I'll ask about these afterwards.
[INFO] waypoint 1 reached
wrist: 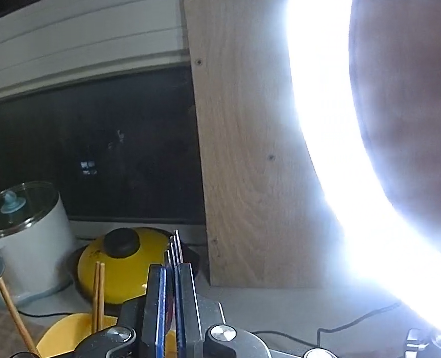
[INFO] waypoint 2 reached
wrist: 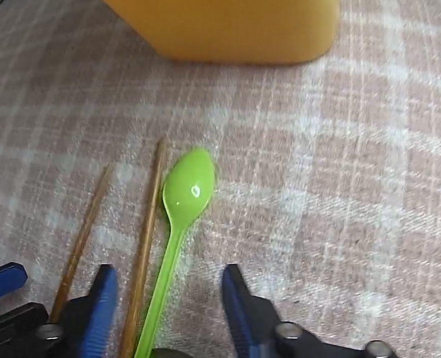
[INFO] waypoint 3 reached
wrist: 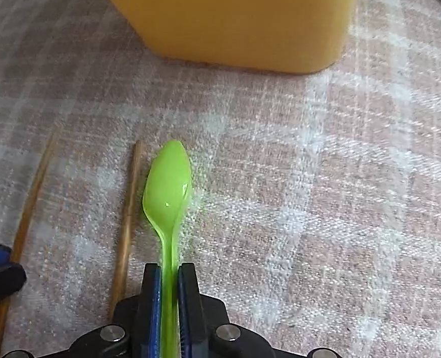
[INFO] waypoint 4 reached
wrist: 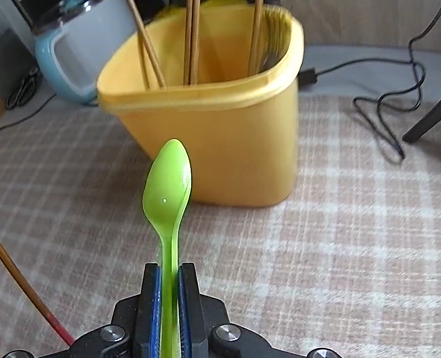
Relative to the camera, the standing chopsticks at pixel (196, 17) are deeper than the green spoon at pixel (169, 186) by 10.5cm.
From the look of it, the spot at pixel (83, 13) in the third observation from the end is 23.7cm from the camera.
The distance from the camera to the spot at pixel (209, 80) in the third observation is 16.1cm.
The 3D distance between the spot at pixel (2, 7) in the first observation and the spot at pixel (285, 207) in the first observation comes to 55.1cm.
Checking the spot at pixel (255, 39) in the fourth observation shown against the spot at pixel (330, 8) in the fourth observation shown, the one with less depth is the spot at pixel (255, 39) in the fourth observation shown.
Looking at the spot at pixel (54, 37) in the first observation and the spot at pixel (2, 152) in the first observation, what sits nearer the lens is the spot at pixel (54, 37) in the first observation.
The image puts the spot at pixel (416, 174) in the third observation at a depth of 12.9cm.
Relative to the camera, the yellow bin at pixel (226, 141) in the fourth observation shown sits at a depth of 20.1cm.
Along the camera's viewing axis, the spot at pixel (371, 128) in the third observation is 13.9cm out.
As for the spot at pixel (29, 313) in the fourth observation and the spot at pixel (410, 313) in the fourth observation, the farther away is the spot at pixel (29, 313) in the fourth observation.
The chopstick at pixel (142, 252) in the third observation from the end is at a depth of 15.3cm.
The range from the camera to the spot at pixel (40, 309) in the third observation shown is 13.9cm.
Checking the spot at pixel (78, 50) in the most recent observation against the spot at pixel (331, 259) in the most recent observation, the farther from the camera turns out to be the spot at pixel (78, 50) in the most recent observation.
